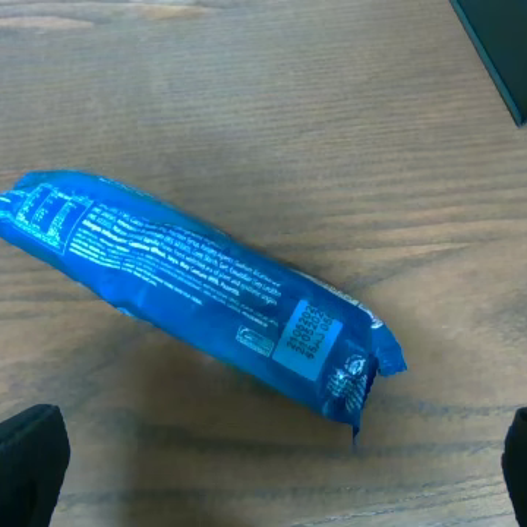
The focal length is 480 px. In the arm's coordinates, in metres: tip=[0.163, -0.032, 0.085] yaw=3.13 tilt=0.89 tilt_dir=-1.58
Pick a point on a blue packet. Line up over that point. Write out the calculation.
Blue packet: at (163, 265)
Where the gripper would land: (277, 458)
Offset right in the image ≈ -0.044 m
Offset up in the image ≈ 0.064 m
Image right, in the arm's axes = (cos(yaw), sin(yaw)) = (cos(3.13), sin(3.13)) = (-1.000, 0.012)
Image up, in the arm's axes = (-sin(yaw), cos(yaw)) = (-0.012, -1.000)
Move = offset right · image right + offset up · image up = -0.044 · (-1.000, 0.012) + 0.064 · (-0.012, -1.000) = (0.043, -0.065) m
Target = tip + move = (0.163, -0.032) + (0.043, -0.065) = (0.206, -0.097) m
Distance to move = √(0.043² + (-0.065)²) = 0.078 m
Lined up before the move (within 0.02 m)? 0.078 ≥ 0.02, so no
